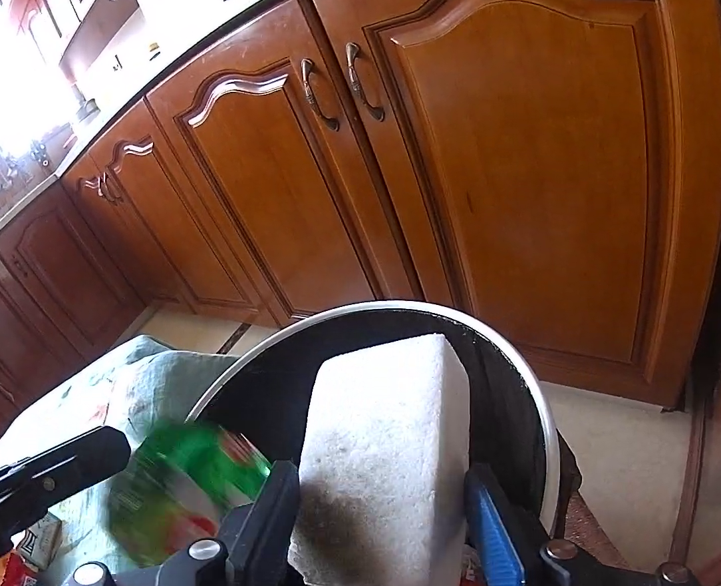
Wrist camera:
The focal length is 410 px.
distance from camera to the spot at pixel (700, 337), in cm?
51.0 cm
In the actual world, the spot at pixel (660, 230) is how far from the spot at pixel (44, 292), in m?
1.743 m
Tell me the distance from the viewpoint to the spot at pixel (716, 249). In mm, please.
352 mm
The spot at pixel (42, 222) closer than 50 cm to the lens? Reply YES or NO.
NO
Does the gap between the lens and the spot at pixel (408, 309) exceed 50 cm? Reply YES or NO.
NO
